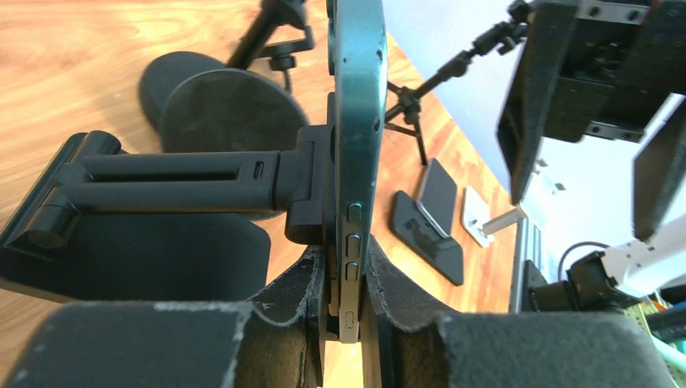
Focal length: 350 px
What is the depth separation between pixel (217,164) and pixel (102,44), the farther of the two?
Roughly 15.5 cm.
quick check: pixel (545,132) or pixel (611,91) closer to cam?
Pixel (611,91).
Depth-wise, how much farther is pixel (460,225) than pixel (36,291)?
Roughly 43.2 cm.
How far off is pixel (587,149) from whoever took this picture?
Roughly 74.1 cm.
